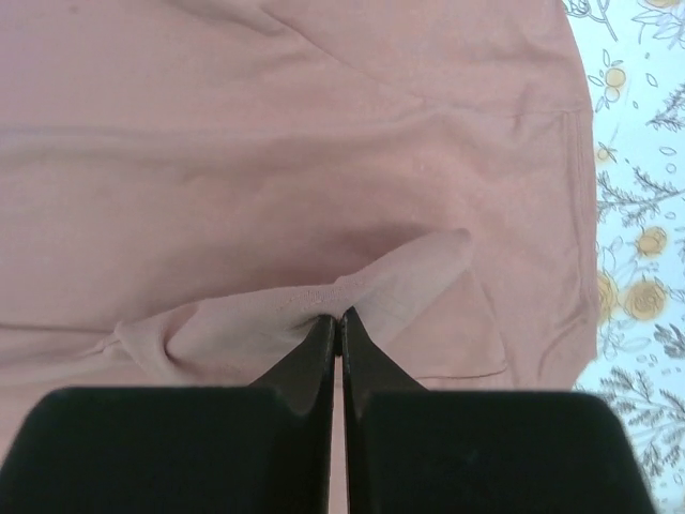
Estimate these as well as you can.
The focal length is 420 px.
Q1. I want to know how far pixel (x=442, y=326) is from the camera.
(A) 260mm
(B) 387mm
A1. A

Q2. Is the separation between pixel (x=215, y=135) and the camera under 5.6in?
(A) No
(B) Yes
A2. A

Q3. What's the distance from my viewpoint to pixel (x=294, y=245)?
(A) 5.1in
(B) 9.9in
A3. B

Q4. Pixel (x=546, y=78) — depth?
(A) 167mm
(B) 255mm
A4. B

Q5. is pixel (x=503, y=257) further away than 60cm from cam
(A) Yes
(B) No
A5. B

